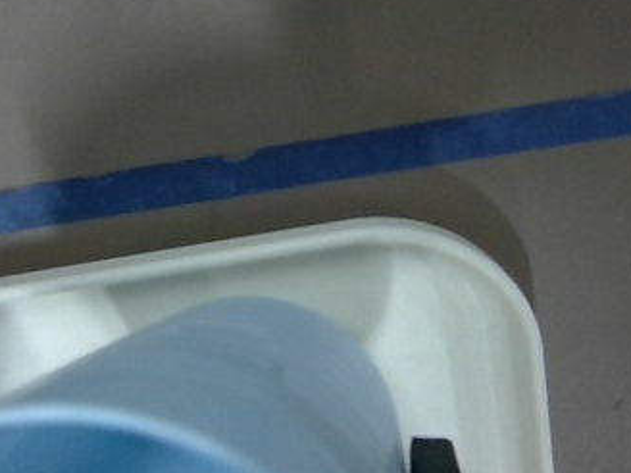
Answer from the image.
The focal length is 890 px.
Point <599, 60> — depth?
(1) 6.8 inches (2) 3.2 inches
1

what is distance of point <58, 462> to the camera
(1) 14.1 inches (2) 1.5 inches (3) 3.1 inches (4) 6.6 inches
4

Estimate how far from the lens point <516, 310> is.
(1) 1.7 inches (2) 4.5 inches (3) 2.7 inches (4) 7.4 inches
4

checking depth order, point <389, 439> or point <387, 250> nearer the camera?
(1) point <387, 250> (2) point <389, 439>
2

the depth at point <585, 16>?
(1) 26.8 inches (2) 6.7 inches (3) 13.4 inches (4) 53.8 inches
2

